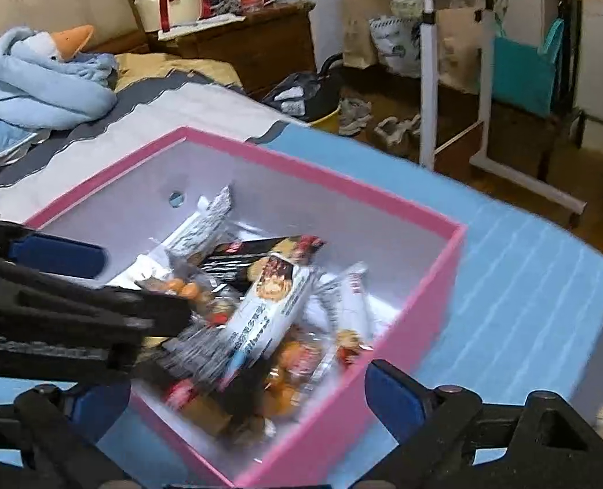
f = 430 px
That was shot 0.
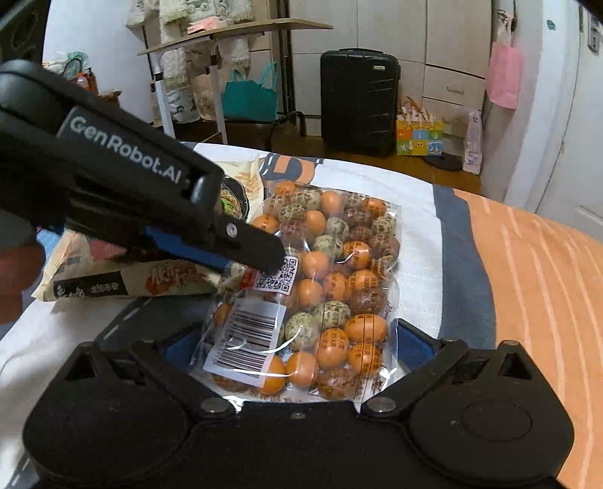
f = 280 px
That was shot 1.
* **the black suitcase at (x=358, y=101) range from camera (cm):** 113.3
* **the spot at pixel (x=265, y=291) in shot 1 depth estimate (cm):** 12.9
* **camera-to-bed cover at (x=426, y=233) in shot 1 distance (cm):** 18.7
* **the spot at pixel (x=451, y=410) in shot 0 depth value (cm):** 8.1
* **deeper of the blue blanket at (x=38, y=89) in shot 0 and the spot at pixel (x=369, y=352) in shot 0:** blue blanket at (x=38, y=89) in shot 0
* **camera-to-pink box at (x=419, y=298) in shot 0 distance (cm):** 22.8
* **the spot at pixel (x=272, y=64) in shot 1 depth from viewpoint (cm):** 117.2
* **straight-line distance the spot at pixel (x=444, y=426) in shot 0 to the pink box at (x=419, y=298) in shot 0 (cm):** 15.7
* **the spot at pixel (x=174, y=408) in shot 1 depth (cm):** 5.2
